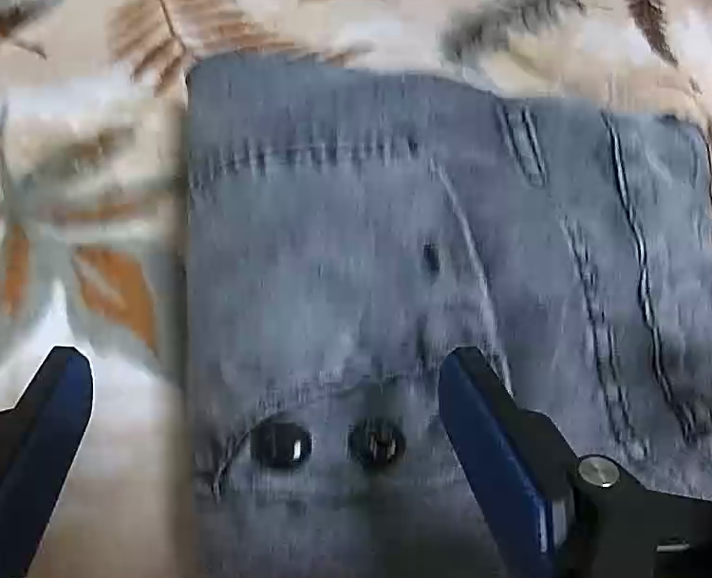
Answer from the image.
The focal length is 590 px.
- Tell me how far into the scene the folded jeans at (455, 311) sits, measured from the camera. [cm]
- 16.8 centimetres
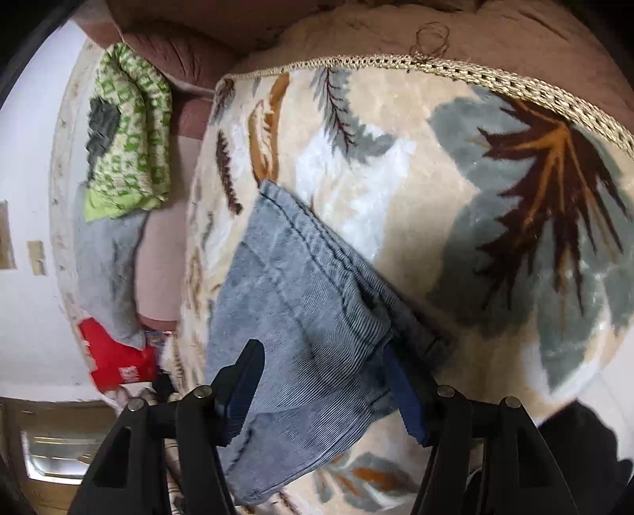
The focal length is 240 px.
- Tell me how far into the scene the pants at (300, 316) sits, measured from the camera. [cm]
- 17.8 centimetres
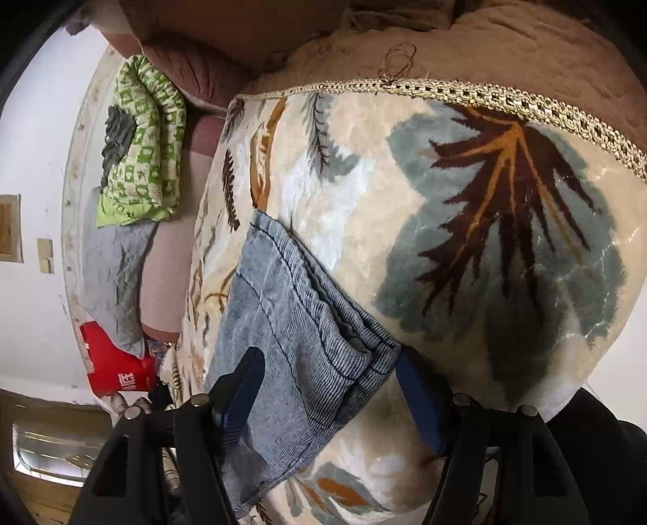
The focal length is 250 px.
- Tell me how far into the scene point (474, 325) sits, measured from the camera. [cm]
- 9.0 centimetres
